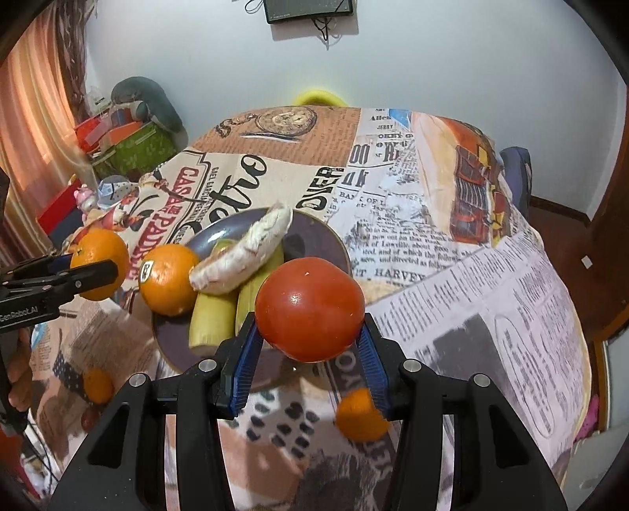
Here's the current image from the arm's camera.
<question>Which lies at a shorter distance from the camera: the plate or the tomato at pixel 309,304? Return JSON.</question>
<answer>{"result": "tomato"}</answer>
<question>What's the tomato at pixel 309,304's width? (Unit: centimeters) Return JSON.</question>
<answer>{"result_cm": 4.6}</answer>
